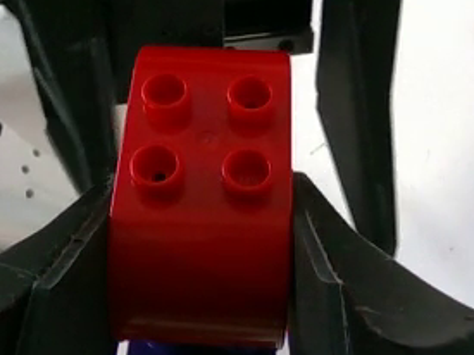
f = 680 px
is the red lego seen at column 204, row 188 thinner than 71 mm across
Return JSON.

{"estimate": true}

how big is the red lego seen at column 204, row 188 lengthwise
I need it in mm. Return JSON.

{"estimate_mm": 55}

